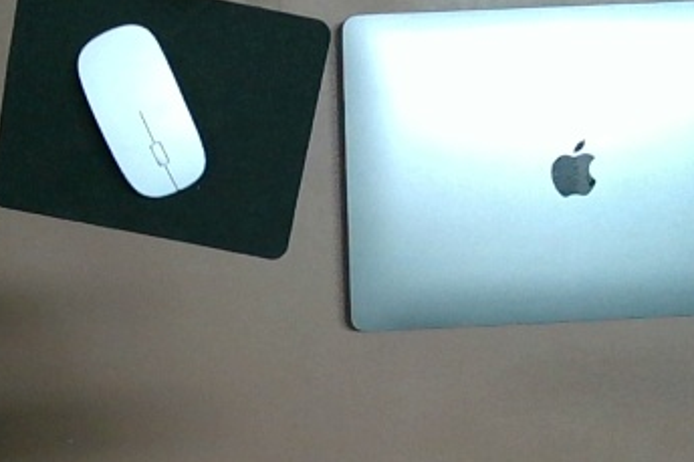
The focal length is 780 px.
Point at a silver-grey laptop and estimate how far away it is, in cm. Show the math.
Pixel: (559, 164)
Opposite edges: (568, 6), (581, 319)
Size in the image = sqrt((581 - 568)^2 + (319 - 6)^2) = 313 px
True size: about 21.0 cm
Distance = focal length * true size / size in the image = 780 * 21.0 / 313 = 52.3 cm
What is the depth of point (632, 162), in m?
0.524
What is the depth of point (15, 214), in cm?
53.3
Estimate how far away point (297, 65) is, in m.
0.517
